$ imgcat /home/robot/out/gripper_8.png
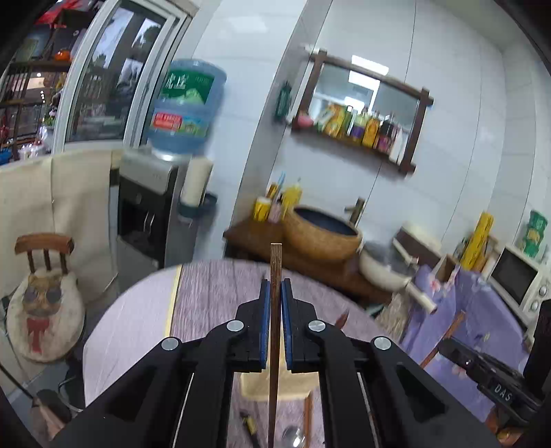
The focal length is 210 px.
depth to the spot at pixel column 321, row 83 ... 996 millimeters
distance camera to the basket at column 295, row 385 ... 280 millimeters
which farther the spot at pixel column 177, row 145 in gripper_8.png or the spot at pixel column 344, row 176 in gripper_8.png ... the spot at pixel column 344, row 176 in gripper_8.png
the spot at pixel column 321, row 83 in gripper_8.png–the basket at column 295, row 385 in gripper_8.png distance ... 1350 millimeters
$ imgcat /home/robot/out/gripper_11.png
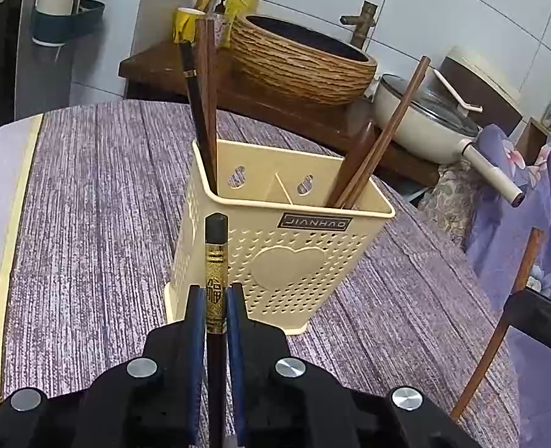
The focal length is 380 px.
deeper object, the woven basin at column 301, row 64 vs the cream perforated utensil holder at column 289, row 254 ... the woven basin
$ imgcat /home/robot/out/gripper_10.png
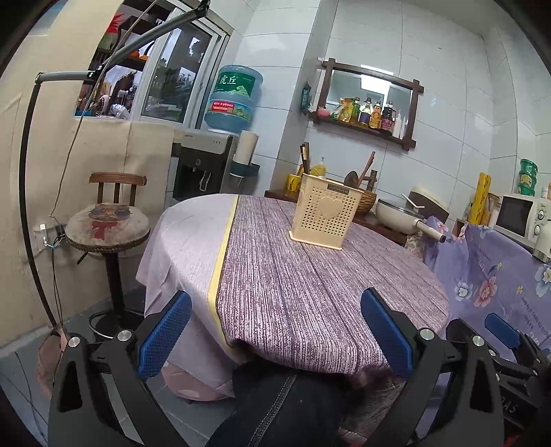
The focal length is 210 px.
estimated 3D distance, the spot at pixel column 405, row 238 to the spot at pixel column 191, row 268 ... 992 millimeters
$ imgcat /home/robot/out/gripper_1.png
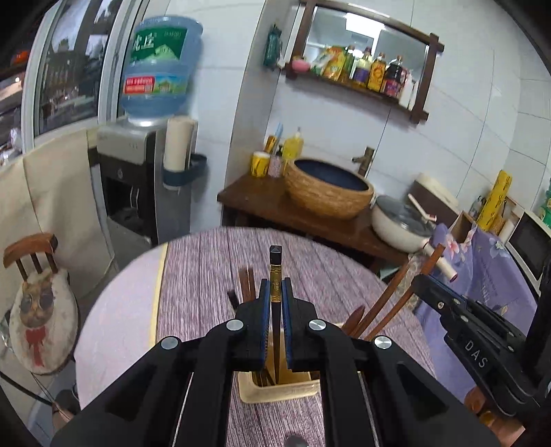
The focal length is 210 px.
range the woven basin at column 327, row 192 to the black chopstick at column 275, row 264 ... 618 millimeters
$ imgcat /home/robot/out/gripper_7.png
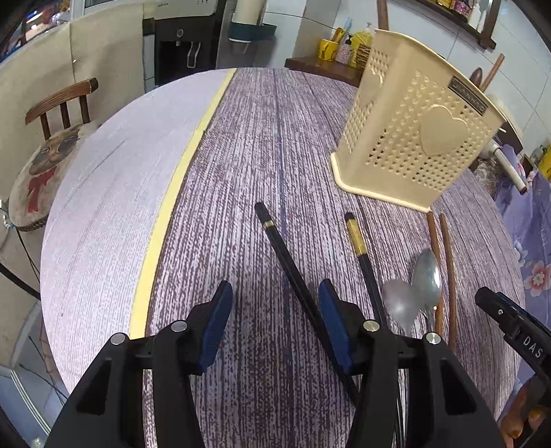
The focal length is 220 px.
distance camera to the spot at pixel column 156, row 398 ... 38 millimeters
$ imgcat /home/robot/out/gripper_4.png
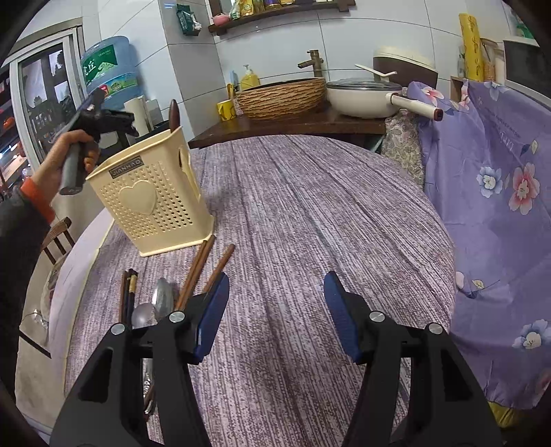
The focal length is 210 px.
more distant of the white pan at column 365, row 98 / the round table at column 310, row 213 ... the white pan
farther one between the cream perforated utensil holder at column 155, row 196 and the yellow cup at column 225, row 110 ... the yellow cup
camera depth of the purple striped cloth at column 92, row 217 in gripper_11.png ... 361 millimeters
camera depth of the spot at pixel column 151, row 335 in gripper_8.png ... 334 millimeters
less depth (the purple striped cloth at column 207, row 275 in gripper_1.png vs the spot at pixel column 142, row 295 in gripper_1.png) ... the spot at pixel column 142, row 295 in gripper_1.png
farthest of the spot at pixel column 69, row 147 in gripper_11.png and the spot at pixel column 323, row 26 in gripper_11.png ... the spot at pixel column 323, row 26 in gripper_11.png
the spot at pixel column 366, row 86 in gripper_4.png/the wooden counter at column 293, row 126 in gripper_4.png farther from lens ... the wooden counter at column 293, row 126 in gripper_4.png
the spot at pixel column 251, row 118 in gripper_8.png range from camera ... 784 millimeters
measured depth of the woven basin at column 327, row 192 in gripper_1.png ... 699 millimeters
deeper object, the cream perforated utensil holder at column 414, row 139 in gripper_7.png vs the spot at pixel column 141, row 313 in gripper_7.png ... the cream perforated utensil holder at column 414, row 139 in gripper_7.png
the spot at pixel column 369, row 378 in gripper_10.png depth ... 206 millimeters
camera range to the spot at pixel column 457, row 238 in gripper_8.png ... 1018 millimeters
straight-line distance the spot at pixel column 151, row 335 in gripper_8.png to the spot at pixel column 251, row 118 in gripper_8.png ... 826 millimeters
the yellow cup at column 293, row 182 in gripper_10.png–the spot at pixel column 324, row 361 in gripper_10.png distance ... 1245 millimeters
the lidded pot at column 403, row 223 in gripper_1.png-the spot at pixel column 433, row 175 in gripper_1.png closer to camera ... the lidded pot at column 403, row 223 in gripper_1.png
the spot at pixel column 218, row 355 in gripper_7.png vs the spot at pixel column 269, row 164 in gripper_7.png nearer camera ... the spot at pixel column 218, row 355 in gripper_7.png
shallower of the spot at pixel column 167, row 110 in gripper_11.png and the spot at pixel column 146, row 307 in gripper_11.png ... the spot at pixel column 146, row 307 in gripper_11.png
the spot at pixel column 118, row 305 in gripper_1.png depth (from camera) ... 312 millimeters
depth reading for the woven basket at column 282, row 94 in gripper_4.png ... 640 millimeters
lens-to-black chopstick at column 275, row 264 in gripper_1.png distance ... 126 millimeters
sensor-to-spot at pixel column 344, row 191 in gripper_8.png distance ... 1151 millimeters
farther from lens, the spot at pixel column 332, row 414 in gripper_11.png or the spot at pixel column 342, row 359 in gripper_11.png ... the spot at pixel column 342, row 359 in gripper_11.png
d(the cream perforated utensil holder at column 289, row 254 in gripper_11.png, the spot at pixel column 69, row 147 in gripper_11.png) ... 348 millimeters
